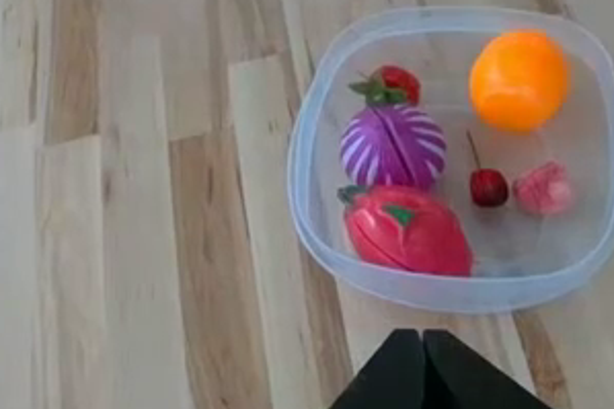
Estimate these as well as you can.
[request] Grasp planning: width of the red fruit at 403,231? I need it in mm.
[reply] roughly 42 mm
[request] What's the orange fruit at 522,68's width? I need it in mm.
[reply] roughly 53 mm
[request] Actual length of the red fruit at 403,231, please. I need it in mm.
[reply] roughly 61 mm
[request] Guess how far the orange fruit at 522,68 is from the lens. I need it in mm.
[reply] roughly 356 mm
